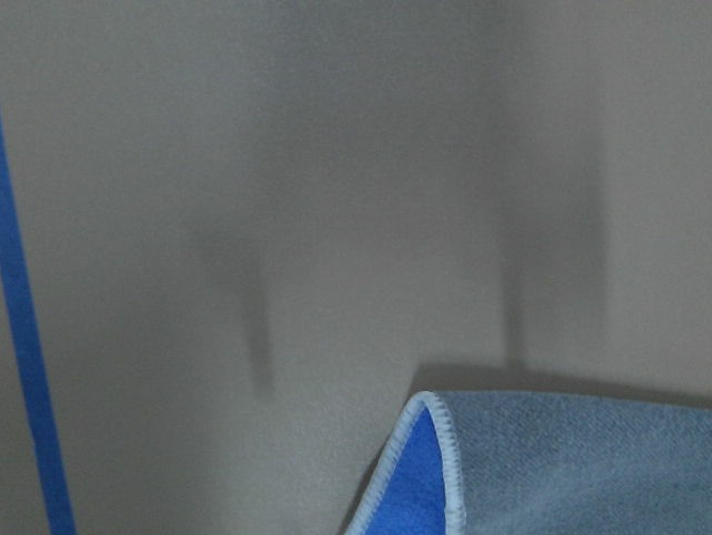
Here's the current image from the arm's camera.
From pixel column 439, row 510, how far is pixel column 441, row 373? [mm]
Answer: 50 mm
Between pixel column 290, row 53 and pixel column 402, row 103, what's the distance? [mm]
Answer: 42 mm
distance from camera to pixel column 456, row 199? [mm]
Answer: 186 mm
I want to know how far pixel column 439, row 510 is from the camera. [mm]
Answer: 190 mm
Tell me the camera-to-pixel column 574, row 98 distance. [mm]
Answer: 182 mm
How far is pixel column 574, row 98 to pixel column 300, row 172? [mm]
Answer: 100 mm
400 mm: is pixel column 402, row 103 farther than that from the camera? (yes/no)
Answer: no
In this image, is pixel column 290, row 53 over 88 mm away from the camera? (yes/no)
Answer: yes
